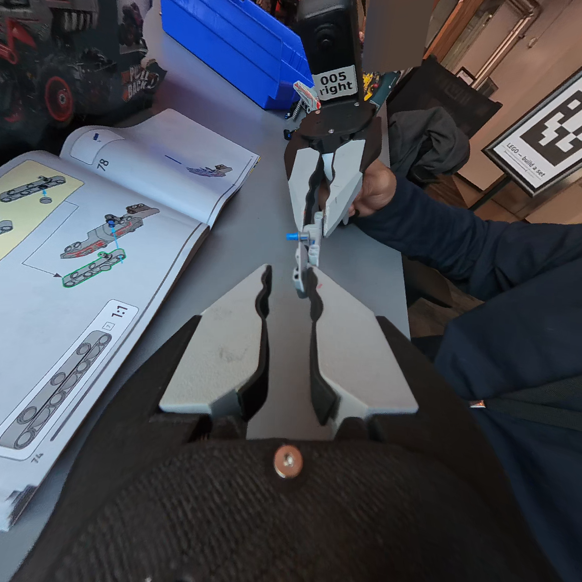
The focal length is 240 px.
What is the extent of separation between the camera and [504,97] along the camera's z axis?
13.194 ft

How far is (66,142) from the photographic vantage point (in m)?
0.196

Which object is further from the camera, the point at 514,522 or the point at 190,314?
the point at 190,314

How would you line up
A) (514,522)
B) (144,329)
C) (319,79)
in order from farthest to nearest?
(319,79)
(144,329)
(514,522)

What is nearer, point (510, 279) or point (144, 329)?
point (144, 329)

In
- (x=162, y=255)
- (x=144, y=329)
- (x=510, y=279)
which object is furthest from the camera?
(x=510, y=279)

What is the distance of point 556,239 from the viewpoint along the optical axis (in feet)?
1.056

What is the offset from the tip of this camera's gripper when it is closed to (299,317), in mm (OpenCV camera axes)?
(8, 38, 63)

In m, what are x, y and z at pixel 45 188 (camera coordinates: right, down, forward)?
(-0.163, -0.068, 0.162)

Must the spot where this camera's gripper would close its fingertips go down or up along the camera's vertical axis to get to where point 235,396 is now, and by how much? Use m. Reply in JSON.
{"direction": "down", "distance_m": 0.044}

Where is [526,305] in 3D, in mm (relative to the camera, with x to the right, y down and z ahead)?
(267, 16, 277)

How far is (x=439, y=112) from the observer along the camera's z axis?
3.414 ft

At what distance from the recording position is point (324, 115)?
252 mm

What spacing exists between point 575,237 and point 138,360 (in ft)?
1.597

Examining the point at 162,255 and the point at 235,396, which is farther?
the point at 162,255

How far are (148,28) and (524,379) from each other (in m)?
0.792

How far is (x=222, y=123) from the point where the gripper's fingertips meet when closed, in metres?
0.334

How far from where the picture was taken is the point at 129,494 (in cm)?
4.5

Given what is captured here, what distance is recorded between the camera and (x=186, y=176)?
0.235 meters

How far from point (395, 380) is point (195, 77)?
22.02 inches

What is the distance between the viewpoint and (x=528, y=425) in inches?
8.71

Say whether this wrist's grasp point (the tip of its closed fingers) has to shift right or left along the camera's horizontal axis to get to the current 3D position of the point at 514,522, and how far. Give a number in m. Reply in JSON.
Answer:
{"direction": "right", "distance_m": 0.042}

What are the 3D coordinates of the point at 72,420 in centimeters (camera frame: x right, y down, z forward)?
(-9.8, 5.8, 11.0)

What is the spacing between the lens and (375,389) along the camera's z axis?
6.8cm

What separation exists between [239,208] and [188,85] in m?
0.288

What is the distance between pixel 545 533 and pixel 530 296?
0.721 feet

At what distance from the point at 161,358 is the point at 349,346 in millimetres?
60
